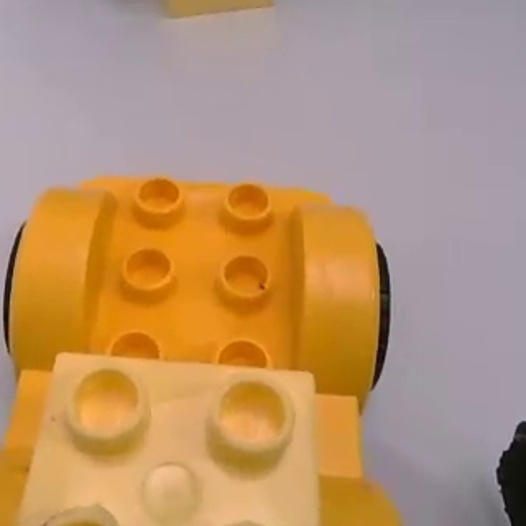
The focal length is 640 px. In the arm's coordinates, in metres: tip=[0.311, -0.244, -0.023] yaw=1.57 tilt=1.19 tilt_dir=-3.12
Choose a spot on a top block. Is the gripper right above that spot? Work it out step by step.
Top block: pixel (170, 474)
Where the gripper would land: (190, 457)
Offset right in the image ~ -0.001 m
Offset up in the image ~ -0.011 m
Image right, in the arm's axes = (cos(yaw), sin(yaw)) = (cos(1.57), sin(1.57)) = (0.001, 1.000)
Image up, in the arm's axes = (-sin(yaw), cos(yaw)) = (-1.000, 0.001)
Move = offset right * image right + offset up * image up = -0.001 * (0.001, 1.000) + (-0.011) * (-1.000, 0.001) = (0.011, -0.001) m
New position = tip + move = (0.311, -0.244) + (0.011, -0.001) = (0.322, -0.245) m
Distance to move = sqrt(0.011**2 + (-0.001)**2) = 0.011 m
Lined up (within 0.02 m)? 0.011 < 0.02, so yes
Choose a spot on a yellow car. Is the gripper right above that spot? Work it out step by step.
Yellow car: pixel (198, 270)
Where the gripper would land: (190, 457)
Offset right in the image ~ 0.002 m
Offset up in the image ~ 0.029 m
Image right, in the arm's axes = (cos(yaw), sin(yaw)) = (cos(1.57), sin(1.57)) = (0.001, 1.000)
Image up, in the arm's axes = (-sin(yaw), cos(yaw)) = (-1.000, 0.001)
Move = offset right * image right + offset up * image up = 0.002 * (0.001, 1.000) + 0.029 * (-1.000, 0.001) = (-0.029, 0.002) m
New position = tip + move = (0.311, -0.244) + (-0.029, 0.002) = (0.282, -0.242) m
Distance to move = sqrt((-0.029)**2 + 0.002**2) = 0.029 m
Lined up (within 0.02 m)? 0.029 >= 0.02, so no
